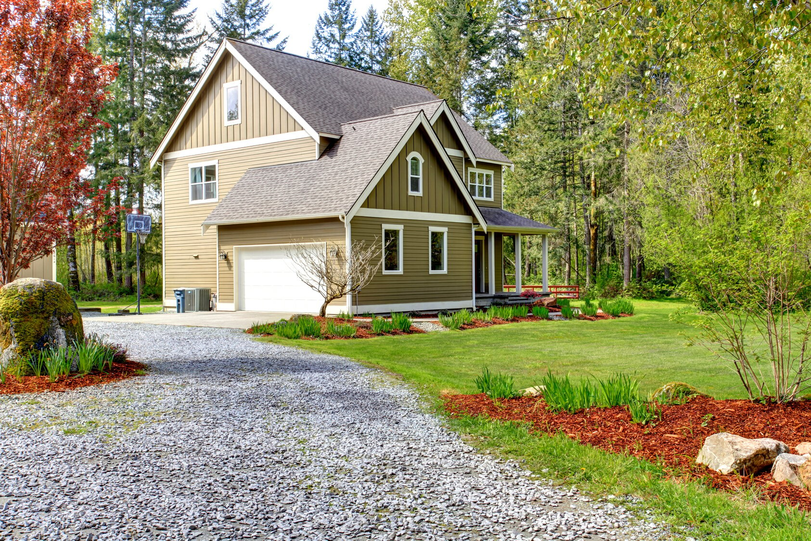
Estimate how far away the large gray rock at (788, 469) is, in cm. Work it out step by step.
Opposite edges: (771, 471), (810, 471)
Actual size ≈ 26.5 cm
Size in the image = 810 − 771 = 39 px
Focal length ≈ 680 px
Depth = focal length × actual size ÷ size in the image = 680 × 26.5 ÷ 39 = 462.1 cm
